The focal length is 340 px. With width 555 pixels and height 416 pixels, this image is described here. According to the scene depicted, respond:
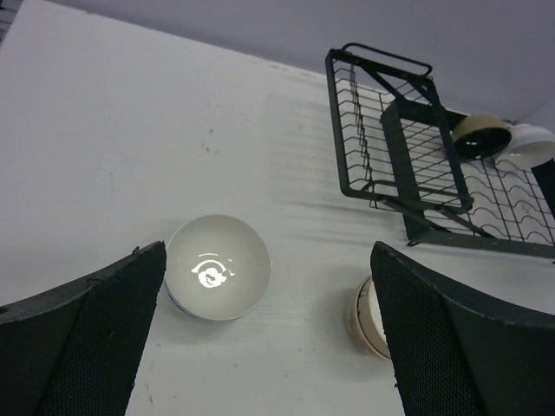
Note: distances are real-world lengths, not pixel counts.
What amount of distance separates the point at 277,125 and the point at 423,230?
0.301 meters

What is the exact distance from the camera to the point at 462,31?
0.664 meters

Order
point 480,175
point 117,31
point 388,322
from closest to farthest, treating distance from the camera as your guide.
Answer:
1. point 388,322
2. point 117,31
3. point 480,175

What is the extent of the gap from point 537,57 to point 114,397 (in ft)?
3.140

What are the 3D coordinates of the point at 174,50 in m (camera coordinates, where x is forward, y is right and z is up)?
(0.594, -0.192, 0.284)

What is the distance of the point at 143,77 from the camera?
54.6cm

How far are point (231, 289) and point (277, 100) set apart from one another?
374 millimetres

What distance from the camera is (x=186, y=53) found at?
1.975 feet

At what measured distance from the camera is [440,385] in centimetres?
8.4

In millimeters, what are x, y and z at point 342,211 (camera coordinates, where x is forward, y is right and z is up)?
(562, 98, 0)

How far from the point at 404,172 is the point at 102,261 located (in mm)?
477

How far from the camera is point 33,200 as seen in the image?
1.339 feet

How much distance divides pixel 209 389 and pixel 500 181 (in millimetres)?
717

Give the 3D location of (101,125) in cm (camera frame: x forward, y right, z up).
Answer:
(48.3, -26.2, 12.3)

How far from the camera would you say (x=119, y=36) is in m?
0.567

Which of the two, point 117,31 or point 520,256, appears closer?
point 117,31

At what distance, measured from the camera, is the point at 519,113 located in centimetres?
88.8

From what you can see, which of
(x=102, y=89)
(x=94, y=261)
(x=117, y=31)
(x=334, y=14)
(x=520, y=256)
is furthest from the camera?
(x=520, y=256)

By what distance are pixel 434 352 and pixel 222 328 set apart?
365 mm

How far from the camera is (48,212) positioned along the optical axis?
408 millimetres

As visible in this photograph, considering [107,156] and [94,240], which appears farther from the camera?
[107,156]

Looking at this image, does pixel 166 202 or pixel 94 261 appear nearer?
pixel 94 261

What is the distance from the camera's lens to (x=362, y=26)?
0.640 m
